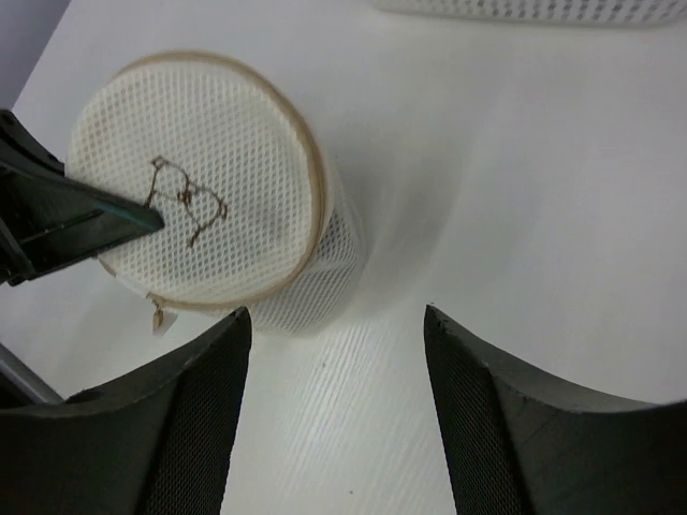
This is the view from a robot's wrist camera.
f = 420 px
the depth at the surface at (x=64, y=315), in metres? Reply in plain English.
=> The surface at (x=64, y=315) lies at roughly 0.469m from the camera.
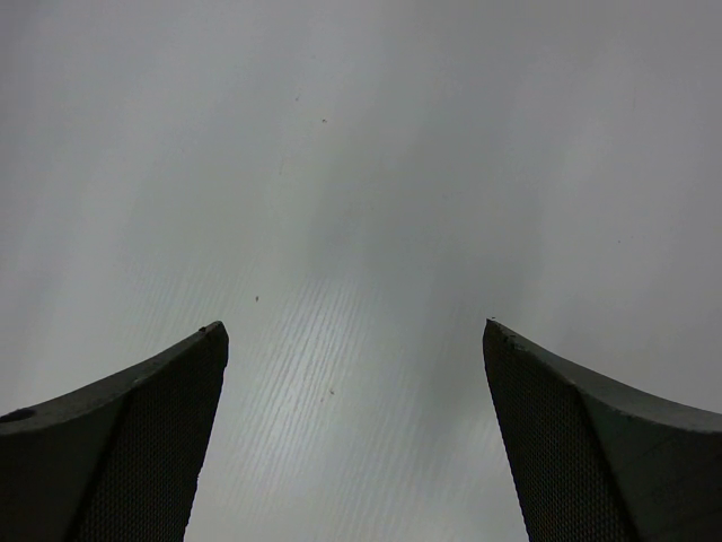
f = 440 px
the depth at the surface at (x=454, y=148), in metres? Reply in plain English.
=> The surface at (x=454, y=148) lies at roughly 0.295m from the camera.
